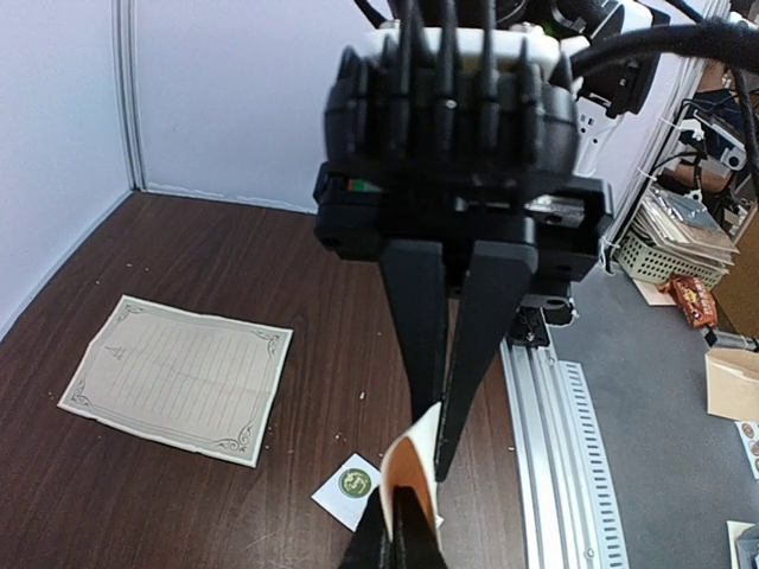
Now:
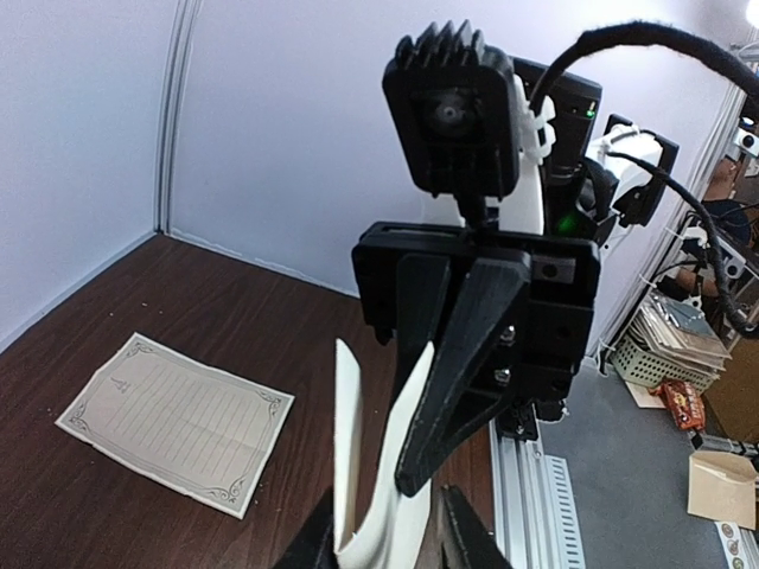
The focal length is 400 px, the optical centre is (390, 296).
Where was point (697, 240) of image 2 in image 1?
[692, 132]
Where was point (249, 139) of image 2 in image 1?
[211, 77]
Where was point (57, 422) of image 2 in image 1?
[59, 404]
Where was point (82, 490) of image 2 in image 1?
[94, 467]
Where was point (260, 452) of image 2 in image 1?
[264, 393]
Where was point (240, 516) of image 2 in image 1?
[252, 464]
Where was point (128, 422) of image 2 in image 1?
[129, 388]
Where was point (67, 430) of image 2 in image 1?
[70, 410]
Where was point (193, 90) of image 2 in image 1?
[145, 40]
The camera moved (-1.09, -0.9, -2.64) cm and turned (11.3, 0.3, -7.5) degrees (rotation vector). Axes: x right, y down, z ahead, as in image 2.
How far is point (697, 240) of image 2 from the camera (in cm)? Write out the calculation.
Match in image 1: (692, 132)
Lens distortion: too large to triangulate
Depth by eye ≈ 63.3 cm
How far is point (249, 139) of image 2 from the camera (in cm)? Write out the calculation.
Match in image 1: (211, 77)
Lens distortion: too large to triangulate
Depth by eye ≈ 69.1 cm
